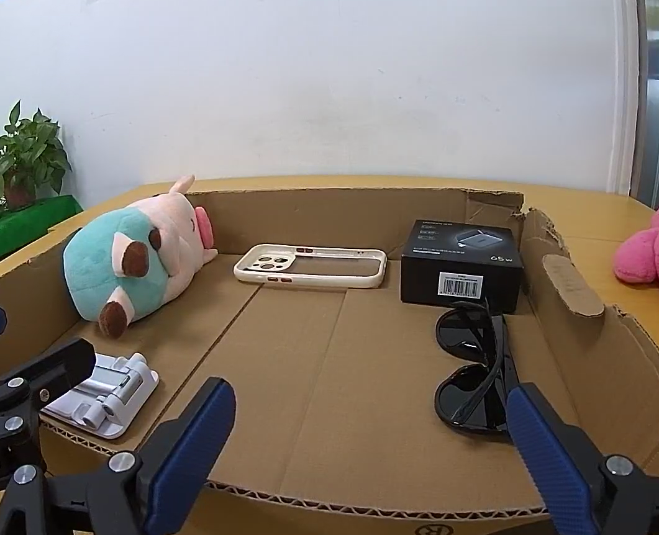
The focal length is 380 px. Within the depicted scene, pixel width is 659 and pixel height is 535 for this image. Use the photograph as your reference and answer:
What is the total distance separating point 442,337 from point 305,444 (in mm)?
131

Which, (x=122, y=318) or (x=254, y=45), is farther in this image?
(x=254, y=45)

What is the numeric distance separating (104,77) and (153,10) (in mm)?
256

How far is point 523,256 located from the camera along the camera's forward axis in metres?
0.33

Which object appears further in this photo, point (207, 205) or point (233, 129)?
point (233, 129)

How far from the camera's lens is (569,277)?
0.21 m

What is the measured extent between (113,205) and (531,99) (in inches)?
40.54

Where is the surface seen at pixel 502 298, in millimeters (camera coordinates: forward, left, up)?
(288, -140, -25)

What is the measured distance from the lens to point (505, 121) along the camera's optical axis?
0.78 m

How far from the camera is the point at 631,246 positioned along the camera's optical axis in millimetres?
350

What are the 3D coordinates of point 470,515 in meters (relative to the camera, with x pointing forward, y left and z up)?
(0.073, -0.032, -0.060)

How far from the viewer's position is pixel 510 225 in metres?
0.36

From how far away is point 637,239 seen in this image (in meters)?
0.35

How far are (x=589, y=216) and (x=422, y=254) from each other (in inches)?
18.84

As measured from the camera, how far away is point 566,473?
0.06 m

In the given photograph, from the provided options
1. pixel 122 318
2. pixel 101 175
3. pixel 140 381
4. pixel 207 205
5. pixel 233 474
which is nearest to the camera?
pixel 233 474

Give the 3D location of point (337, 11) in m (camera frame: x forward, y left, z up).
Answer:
(0.755, -0.003, 0.603)

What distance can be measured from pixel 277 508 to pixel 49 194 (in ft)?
4.60

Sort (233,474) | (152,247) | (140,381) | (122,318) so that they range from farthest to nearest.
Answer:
(152,247), (122,318), (140,381), (233,474)

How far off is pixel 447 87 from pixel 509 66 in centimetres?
16.0

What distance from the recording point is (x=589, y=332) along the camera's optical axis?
18.4cm

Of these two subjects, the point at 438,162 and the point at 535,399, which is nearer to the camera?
the point at 535,399

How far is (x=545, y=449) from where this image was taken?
0.236ft
